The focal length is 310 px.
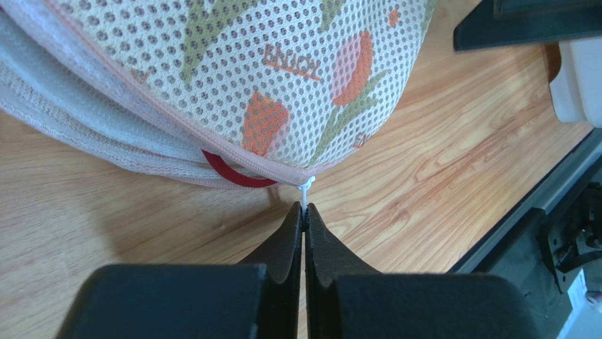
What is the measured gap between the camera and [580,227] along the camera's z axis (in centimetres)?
30.3

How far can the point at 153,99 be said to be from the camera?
0.249 ft

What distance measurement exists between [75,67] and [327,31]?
0.244 feet

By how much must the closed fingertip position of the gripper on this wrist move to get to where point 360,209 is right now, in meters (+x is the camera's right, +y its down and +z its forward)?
(0.033, 0.002, 0.028)

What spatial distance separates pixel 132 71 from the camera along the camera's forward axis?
72mm

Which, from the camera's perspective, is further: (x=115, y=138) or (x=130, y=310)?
(x=115, y=138)

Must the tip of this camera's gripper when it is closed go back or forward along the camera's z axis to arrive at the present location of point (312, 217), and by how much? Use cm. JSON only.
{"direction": "back", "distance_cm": 2.6}

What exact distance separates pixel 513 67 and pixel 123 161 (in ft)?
1.018

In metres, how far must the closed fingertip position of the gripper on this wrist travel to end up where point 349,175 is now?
0.040

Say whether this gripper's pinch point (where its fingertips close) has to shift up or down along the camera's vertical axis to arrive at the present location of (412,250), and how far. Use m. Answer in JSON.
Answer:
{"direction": "down", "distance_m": 0.032}

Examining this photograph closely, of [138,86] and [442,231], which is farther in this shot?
[442,231]

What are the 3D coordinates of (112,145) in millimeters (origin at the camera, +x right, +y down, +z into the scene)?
(-68, -9, 106)

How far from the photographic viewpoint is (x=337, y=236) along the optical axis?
0.553 ft

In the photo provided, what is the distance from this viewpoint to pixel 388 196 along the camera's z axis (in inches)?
7.42

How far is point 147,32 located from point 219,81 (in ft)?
0.068

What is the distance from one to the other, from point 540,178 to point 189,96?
1.093ft

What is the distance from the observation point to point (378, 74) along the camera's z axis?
124mm

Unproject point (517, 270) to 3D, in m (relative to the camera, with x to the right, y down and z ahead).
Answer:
(0.183, 0.085, 0.260)

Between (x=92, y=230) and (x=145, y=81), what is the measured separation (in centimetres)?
7.0

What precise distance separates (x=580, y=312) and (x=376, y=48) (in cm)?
37.9

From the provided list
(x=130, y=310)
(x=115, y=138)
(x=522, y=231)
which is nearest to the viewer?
(x=130, y=310)

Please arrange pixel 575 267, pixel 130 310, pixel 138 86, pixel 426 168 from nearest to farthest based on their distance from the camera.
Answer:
pixel 130 310 < pixel 138 86 < pixel 426 168 < pixel 575 267

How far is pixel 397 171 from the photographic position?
0.193 metres

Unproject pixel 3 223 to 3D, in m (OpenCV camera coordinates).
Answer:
(-0.100, 0.017, 0.100)

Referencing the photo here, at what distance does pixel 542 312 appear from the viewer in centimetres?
27.5

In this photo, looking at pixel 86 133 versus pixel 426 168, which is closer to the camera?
pixel 86 133

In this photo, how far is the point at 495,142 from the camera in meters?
0.251
